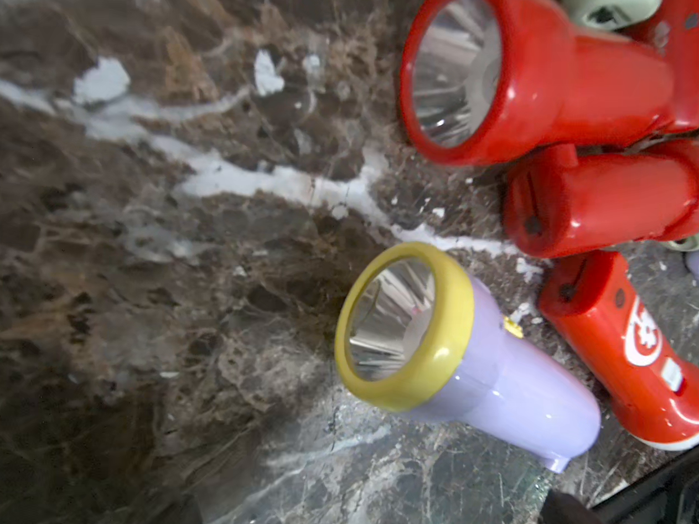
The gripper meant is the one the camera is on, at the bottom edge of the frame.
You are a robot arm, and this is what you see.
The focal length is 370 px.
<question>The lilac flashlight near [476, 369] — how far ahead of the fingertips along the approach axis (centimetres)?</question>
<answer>1.6 centimetres.</answer>
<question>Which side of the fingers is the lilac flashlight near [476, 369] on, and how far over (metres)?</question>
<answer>0.027 metres right.</answer>
